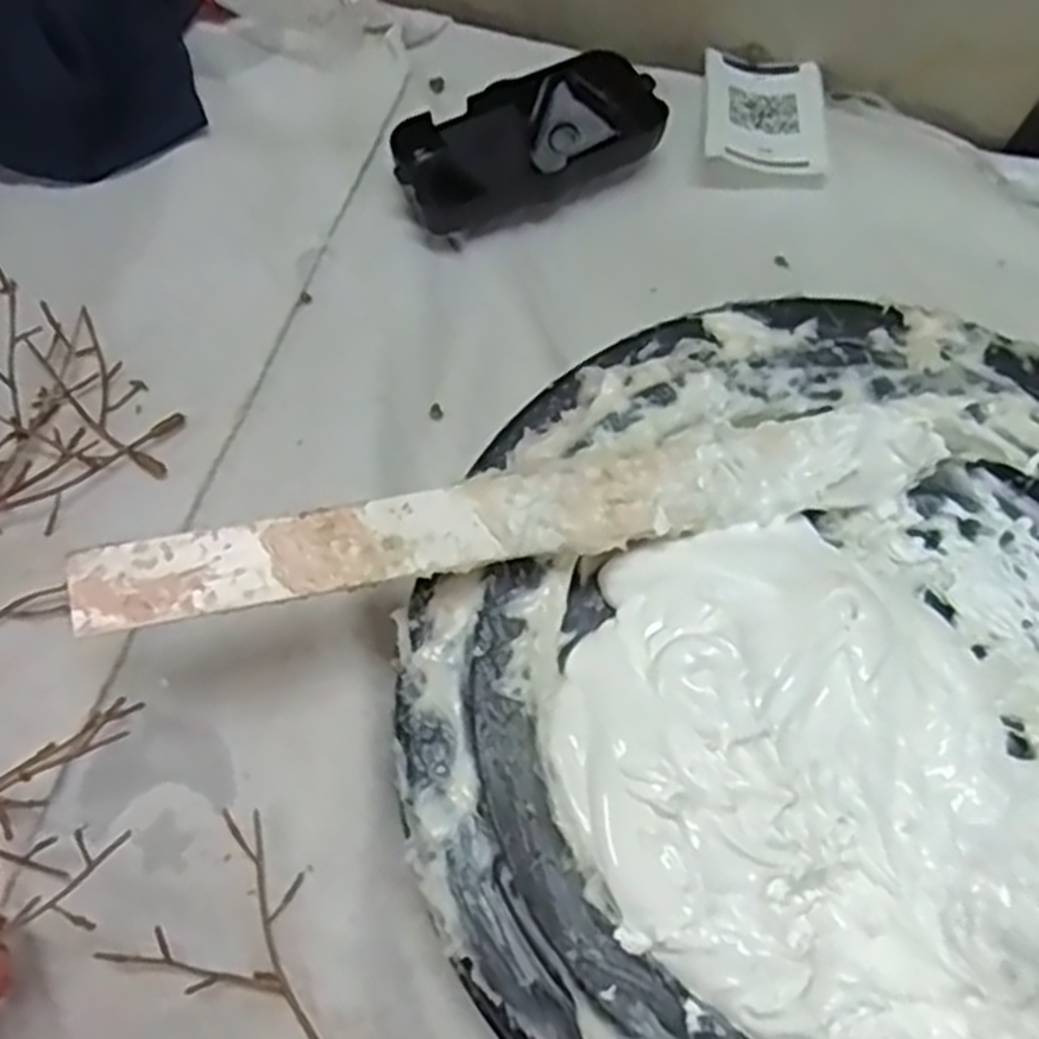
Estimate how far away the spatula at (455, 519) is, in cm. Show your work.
Opposite edges: (68, 596), (940, 437)
Physical size ≈ 26.3 cm
Size in the image = √((940 − 68)² + (596 − 437)²) = 886 px
Focal length ≈ 960 px
Distance from the camera = focal length × physical size ÷ size in the image = 960 × 26.3 ÷ 886 = 28.5 cm
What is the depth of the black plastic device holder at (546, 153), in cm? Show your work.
Opposite edges: (405, 191), (655, 87)
Physical size ≈ 11.1 cm
Size in the image = √((655 − 405)² + (191 − 87)²) = 271 px
Distance from the camera = focal length × physical size ÷ size in the image = 960 × 11.1 ÷ 271 = 39.3 cm
